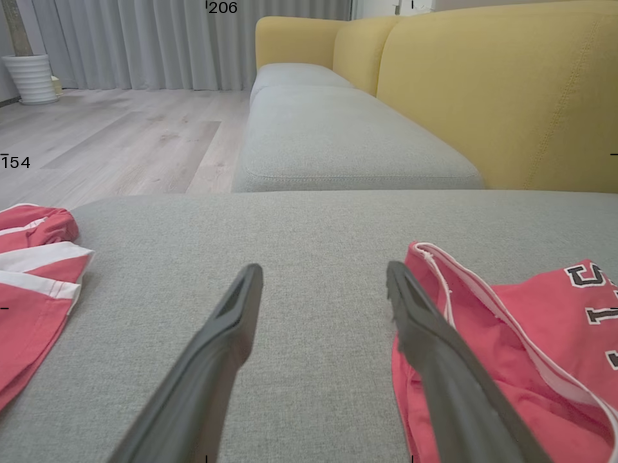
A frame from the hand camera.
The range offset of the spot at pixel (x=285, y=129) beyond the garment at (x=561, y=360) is 25 inches.
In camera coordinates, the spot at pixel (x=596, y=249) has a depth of 14 inches.
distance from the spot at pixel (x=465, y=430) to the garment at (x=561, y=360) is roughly 8 inches
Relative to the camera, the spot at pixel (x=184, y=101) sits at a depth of 116 inches.
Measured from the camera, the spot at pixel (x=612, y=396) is 7 inches away.
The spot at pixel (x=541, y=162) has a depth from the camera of 25 inches.
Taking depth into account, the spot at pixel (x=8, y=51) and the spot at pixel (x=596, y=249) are 152 inches apart.
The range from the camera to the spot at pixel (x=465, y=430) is 2 inches.
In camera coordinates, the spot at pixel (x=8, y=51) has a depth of 101 inches.
